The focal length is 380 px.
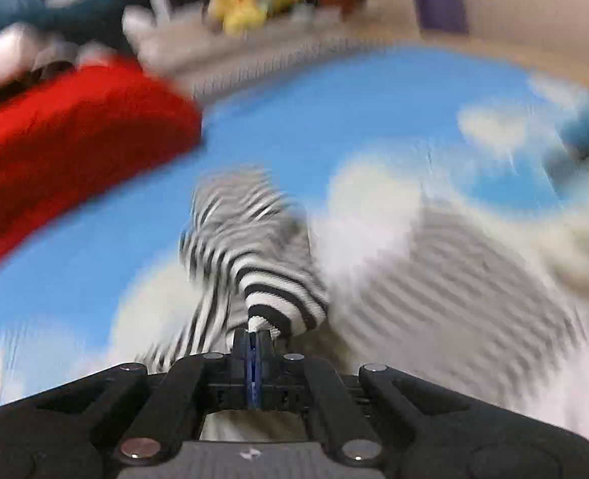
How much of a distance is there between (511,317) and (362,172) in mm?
305

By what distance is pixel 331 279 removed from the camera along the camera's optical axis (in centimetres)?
37.0

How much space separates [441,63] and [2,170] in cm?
104.0

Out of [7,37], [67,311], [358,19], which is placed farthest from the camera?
[358,19]

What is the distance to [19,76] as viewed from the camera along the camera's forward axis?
0.52 metres

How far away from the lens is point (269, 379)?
0.10m

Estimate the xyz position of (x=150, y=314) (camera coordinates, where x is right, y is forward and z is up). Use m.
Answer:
(-0.155, 0.382, -0.081)

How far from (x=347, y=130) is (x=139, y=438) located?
2.124ft

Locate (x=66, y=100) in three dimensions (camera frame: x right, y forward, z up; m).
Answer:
(-0.366, 0.501, 0.231)

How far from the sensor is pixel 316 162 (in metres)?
0.57

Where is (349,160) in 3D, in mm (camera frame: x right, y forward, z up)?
(83, 556, 118)

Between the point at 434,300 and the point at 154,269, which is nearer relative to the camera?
the point at 434,300

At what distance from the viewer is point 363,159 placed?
553mm

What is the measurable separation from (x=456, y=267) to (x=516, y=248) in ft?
0.25

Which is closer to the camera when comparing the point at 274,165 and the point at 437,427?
the point at 437,427

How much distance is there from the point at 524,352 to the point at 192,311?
0.32m

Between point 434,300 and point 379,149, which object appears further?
point 379,149

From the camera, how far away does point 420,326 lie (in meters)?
0.30

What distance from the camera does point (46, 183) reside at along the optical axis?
0.55 m

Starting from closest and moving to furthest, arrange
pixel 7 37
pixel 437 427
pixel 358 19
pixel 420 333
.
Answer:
1. pixel 437 427
2. pixel 420 333
3. pixel 7 37
4. pixel 358 19

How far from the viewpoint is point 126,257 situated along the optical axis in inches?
18.81

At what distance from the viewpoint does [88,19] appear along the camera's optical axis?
2.034 ft

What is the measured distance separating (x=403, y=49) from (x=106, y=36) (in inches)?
34.12
